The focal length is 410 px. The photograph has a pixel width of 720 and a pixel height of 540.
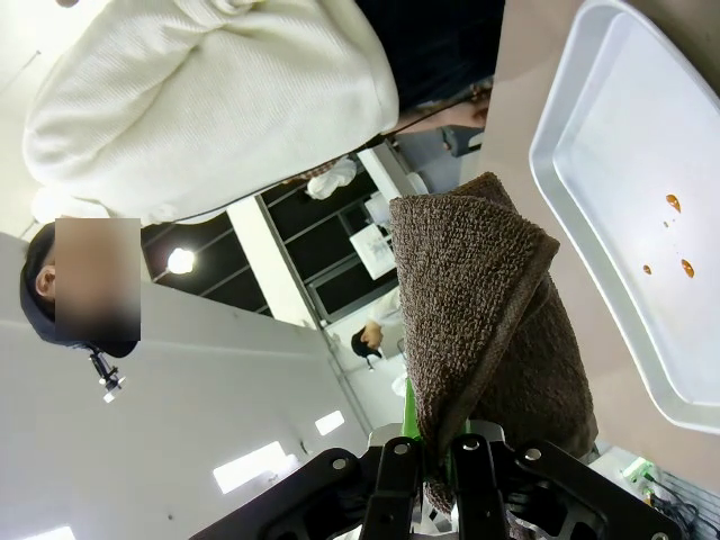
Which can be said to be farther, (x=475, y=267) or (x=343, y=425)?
(x=343, y=425)

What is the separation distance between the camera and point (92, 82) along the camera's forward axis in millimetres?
379

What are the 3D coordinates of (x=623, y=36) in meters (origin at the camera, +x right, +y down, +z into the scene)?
(0.191, -0.173, 0.208)

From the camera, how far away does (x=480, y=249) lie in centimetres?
12.1

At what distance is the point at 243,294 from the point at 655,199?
576.0 cm

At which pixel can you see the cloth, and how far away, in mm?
(484,305), 116 mm

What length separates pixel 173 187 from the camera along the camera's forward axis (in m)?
0.533

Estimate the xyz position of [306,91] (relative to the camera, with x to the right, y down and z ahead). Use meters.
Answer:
(-0.061, -0.239, 0.480)

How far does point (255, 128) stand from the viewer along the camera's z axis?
50.5cm

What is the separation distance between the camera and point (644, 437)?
0.488m

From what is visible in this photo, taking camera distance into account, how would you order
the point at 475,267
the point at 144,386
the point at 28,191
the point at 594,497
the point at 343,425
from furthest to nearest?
1. the point at 343,425
2. the point at 28,191
3. the point at 144,386
4. the point at 475,267
5. the point at 594,497

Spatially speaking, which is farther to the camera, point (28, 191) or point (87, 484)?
point (28, 191)

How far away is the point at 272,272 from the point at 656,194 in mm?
5701

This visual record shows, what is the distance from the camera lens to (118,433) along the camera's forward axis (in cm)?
180.2

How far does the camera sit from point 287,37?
0.438m

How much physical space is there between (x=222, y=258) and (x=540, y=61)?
5.882 meters

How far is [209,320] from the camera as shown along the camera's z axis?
134.75 inches

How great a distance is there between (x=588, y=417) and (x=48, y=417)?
6.782 ft
